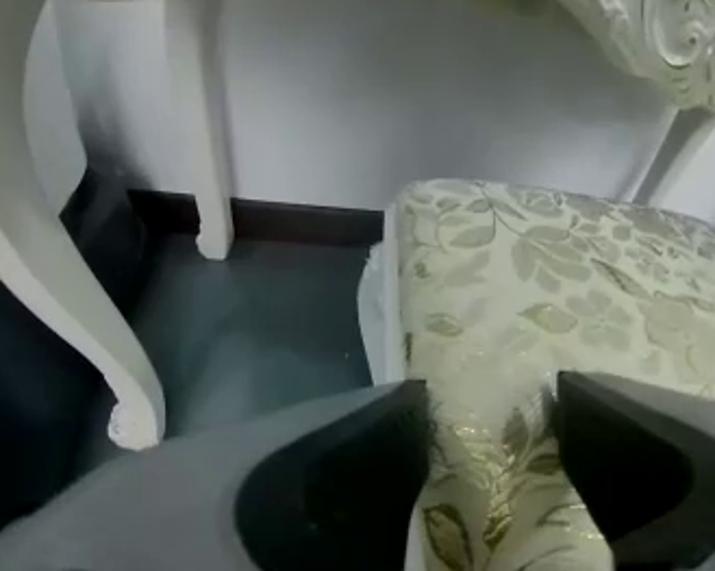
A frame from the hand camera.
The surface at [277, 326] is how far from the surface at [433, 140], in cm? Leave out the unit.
44.6

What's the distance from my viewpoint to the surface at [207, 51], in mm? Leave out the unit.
425

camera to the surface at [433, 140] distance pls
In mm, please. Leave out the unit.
569

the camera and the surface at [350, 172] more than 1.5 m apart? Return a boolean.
False

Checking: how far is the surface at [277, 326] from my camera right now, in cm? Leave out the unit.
62.4

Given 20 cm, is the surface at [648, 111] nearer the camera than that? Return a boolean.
False

